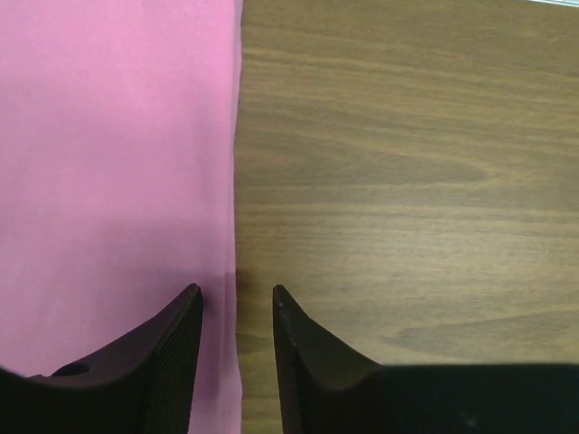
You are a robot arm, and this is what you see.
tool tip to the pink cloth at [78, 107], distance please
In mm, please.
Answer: 90
